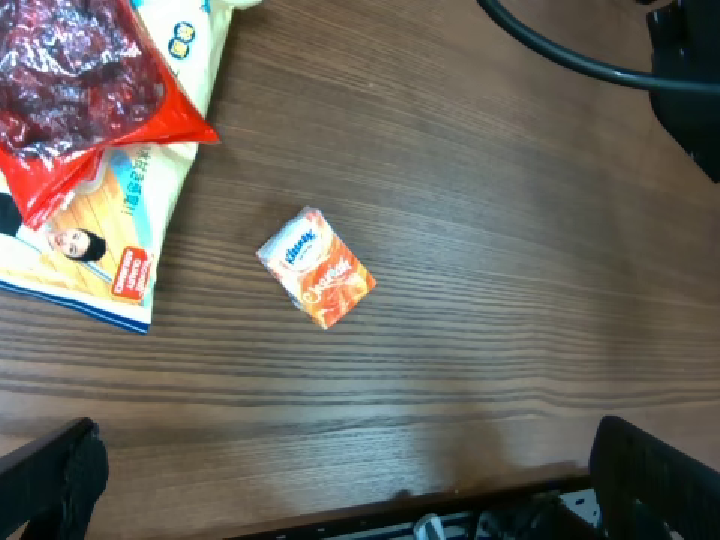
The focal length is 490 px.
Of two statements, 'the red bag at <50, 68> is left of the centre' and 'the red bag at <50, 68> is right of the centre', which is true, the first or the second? The first
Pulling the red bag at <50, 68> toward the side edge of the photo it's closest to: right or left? Left
